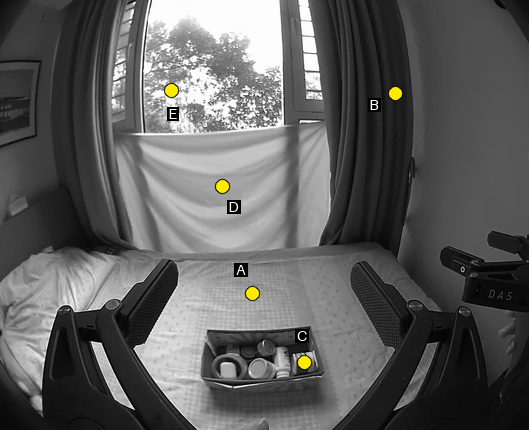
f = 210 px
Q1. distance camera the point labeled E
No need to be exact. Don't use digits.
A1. ninety-five centimetres

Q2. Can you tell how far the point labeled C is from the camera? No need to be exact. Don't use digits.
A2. forty-six centimetres

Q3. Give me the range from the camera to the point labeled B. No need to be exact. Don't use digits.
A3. seventy-six centimetres

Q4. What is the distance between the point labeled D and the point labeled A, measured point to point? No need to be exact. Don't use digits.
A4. sixty-two centimetres

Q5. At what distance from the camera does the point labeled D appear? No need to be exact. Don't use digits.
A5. one hundred fifteen centimetres

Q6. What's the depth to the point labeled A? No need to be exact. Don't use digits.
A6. eighty-one centimetres

